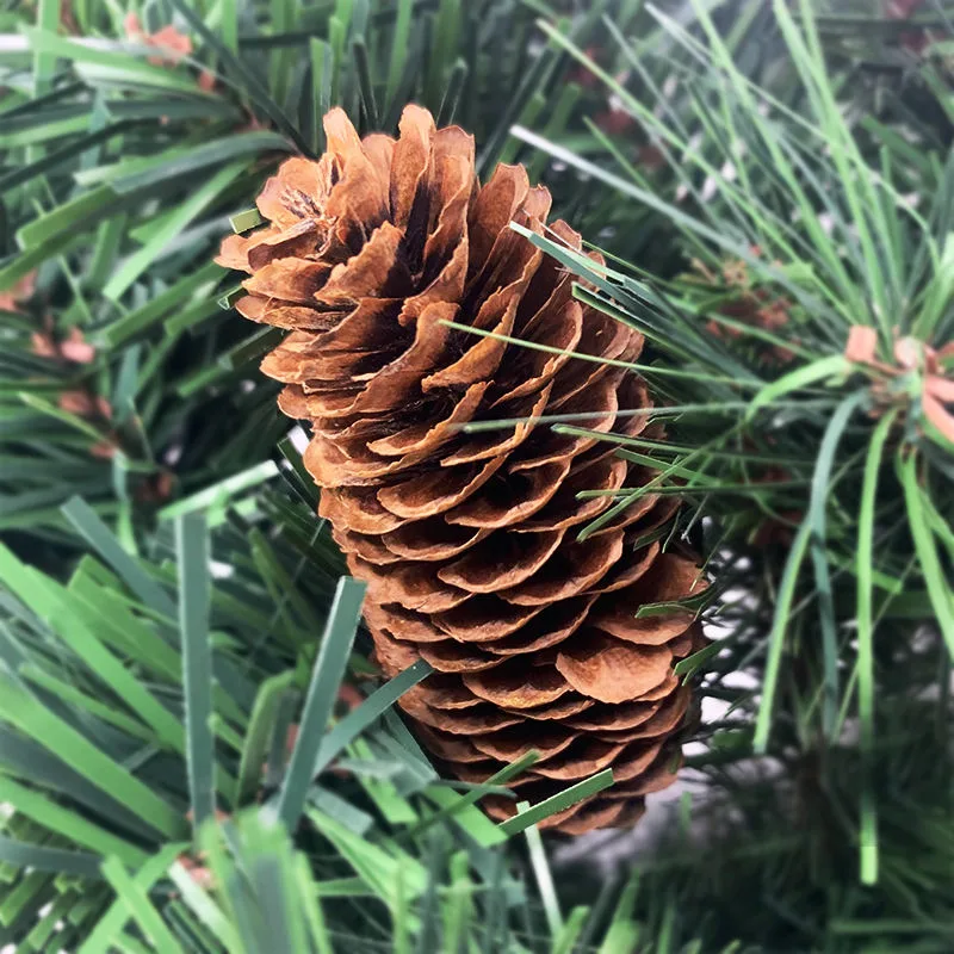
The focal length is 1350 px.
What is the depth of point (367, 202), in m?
0.15
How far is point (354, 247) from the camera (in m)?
0.16
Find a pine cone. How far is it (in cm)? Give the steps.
Position in the image: (481, 488)
Opposite edges: (338, 112), (618, 822)
Size in pixels = sqrt((618 - 338)^2 + (822 - 112)^2) = 763 px
Real size ≈ 9.0 cm
Depth = focal length * real size / size in pixels = 1350 * 9.0 / 763 = 15.9 cm
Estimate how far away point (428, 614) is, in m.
0.16
